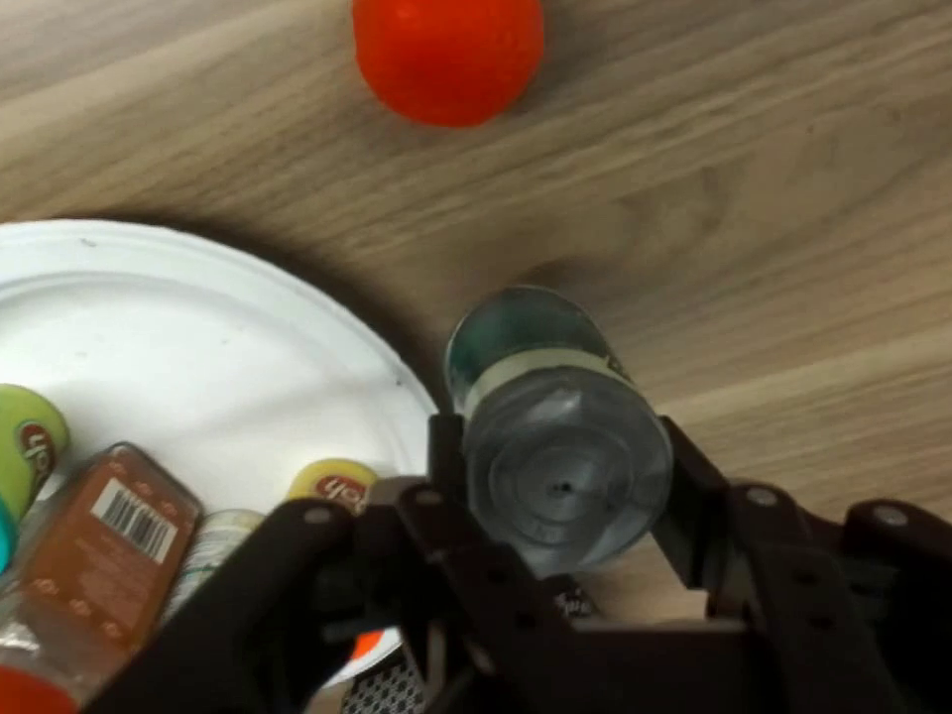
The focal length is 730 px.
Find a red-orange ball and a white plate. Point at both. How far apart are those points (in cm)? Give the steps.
Red-orange ball: pixel (449, 53), depth ~ 15.6 cm
White plate: pixel (193, 355), depth ~ 24.5 cm
Offset across the image ~ 10.5 cm
Depth offset = 24.5 - 15.6 = 8.9 cm
Total distance = sqrt(offset across the image**2 + depth offset**2) = sqrt(10.5**2 + 8.9**2) = 13.8 cm
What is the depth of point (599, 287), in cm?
23.0
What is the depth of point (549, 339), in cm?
16.4
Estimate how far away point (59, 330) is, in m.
0.242
